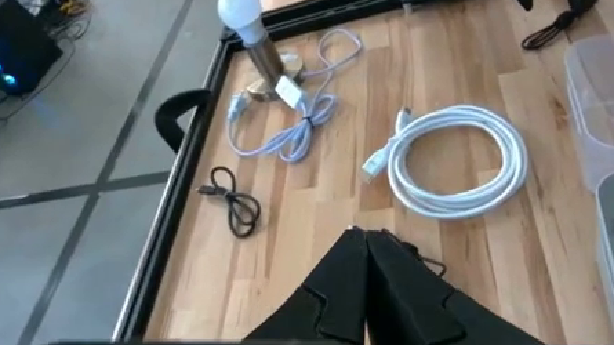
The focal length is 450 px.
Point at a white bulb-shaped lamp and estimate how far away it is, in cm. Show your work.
Pixel: (239, 10)
Endpoints: (220, 19), (261, 12)
Size in pixels = sqrt((261 - 220)**2 + (19 - 12)**2) = 42 px
Real size ~ 5.6 cm
Depth = focal length * real size / size in pixels = 450 * 5.6 / 42 = 60.0 cm
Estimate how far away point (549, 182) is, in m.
0.435
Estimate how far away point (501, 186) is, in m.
0.431
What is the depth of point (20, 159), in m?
2.715
